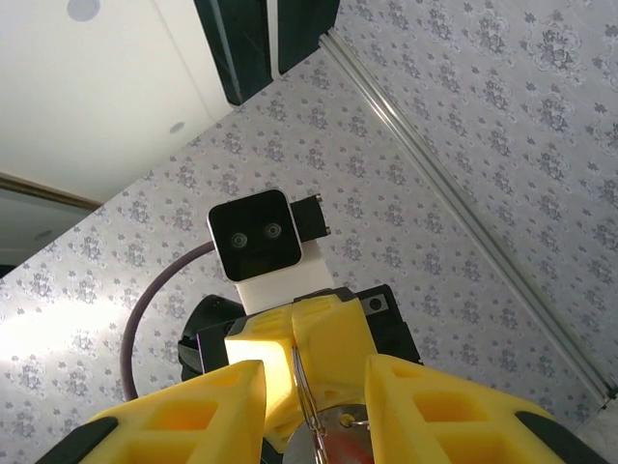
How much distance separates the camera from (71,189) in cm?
272.1

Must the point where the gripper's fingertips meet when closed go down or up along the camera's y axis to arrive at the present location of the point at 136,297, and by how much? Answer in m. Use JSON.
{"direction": "down", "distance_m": 0.092}

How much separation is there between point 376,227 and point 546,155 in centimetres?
34.0

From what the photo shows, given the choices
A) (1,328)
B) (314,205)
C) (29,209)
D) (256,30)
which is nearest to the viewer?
(314,205)

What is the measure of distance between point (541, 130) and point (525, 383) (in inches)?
21.79

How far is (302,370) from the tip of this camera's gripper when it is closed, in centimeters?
1.2

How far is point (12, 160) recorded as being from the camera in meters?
2.120

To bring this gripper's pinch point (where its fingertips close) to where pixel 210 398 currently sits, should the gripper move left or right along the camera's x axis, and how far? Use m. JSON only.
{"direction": "left", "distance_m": 0.020}

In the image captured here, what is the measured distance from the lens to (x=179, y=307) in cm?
74.3

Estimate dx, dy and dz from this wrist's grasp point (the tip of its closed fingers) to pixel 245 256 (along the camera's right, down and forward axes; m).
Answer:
(-0.034, -0.023, 0.101)

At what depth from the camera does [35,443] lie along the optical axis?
69.7cm

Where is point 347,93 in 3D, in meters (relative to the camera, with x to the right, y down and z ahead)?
(0.079, -0.298, 0.806)

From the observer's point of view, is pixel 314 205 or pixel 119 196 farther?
pixel 119 196

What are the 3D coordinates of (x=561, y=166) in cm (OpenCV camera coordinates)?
(35.1, -9.2, 52.2)

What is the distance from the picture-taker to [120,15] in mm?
1826

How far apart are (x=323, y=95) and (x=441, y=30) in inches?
12.07

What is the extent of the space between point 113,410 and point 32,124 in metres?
2.495

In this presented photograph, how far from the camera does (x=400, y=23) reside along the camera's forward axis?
0.603 m

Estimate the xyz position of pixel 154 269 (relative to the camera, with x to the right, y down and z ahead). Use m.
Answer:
(-0.309, 0.073, 0.743)

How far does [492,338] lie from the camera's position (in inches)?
31.09

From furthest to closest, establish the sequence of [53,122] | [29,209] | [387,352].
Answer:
[29,209]
[53,122]
[387,352]

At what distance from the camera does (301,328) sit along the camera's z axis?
0.113 metres

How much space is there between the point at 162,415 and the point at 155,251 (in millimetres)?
733

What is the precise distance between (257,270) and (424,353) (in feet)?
2.223

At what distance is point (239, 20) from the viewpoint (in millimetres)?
2717

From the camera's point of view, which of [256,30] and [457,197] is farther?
[256,30]
